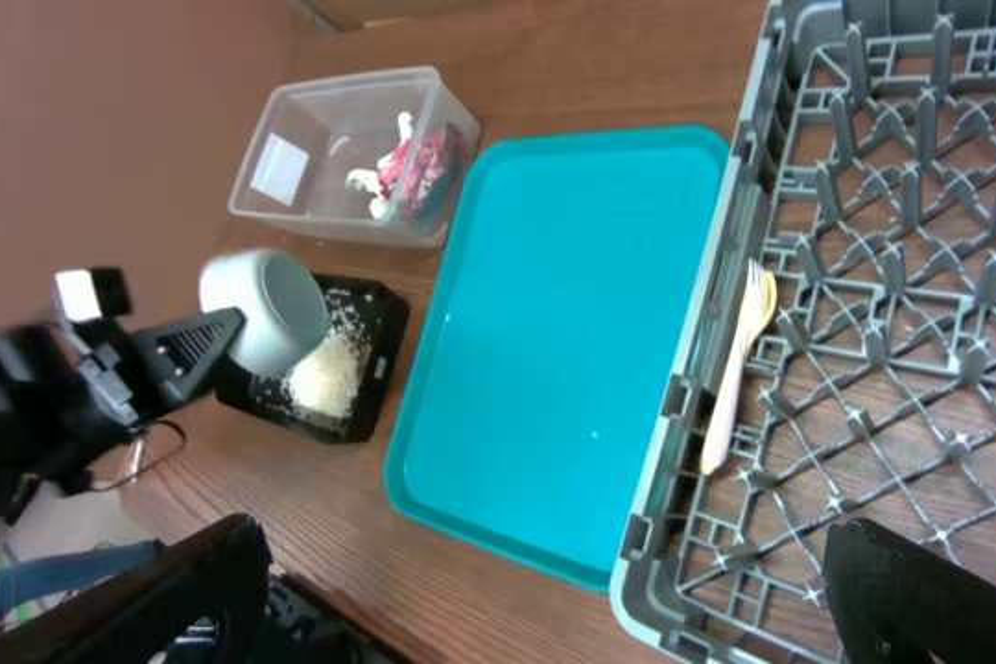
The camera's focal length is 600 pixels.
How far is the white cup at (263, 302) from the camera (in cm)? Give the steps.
Physical size: about 10.2 cm
Edge pixels: (234, 254), (298, 360)
Apparent size = sqrt((298 - 234)^2 + (360 - 254)^2) = 124 px
Distance from the camera = focal length * physical size / apparent size = 600 * 10.2 / 124 = 49.4 cm
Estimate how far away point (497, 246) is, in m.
0.646
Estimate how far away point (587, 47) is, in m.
0.665
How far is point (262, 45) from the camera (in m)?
0.973
